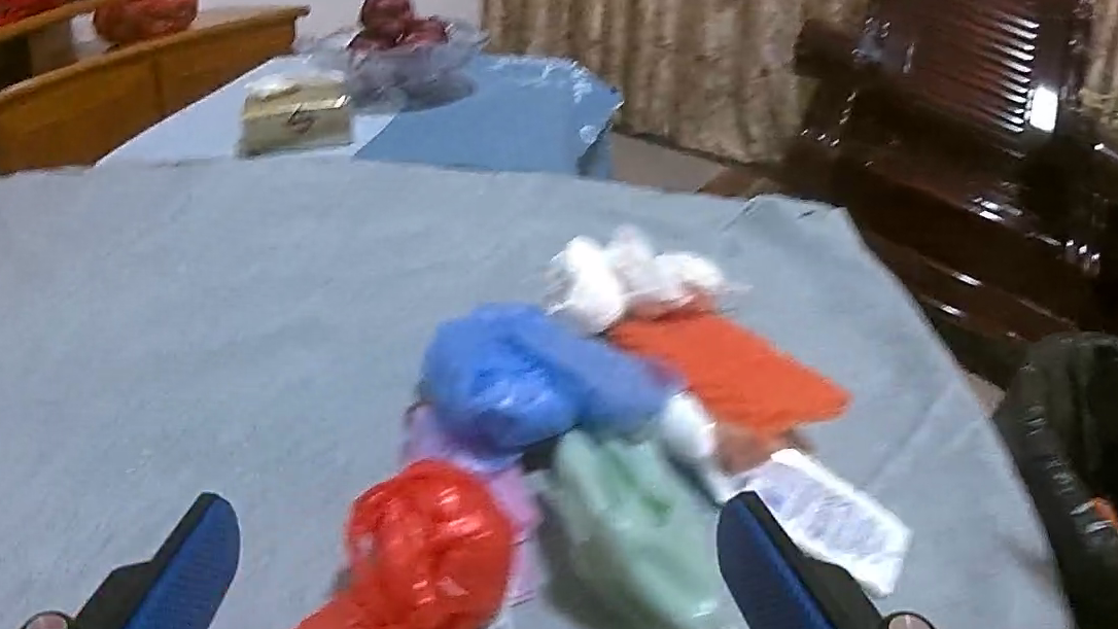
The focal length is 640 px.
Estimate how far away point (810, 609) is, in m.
0.072
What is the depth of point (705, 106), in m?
2.092
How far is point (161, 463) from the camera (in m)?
0.277
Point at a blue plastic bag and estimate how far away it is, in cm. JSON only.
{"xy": [512, 380], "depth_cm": 24.9}
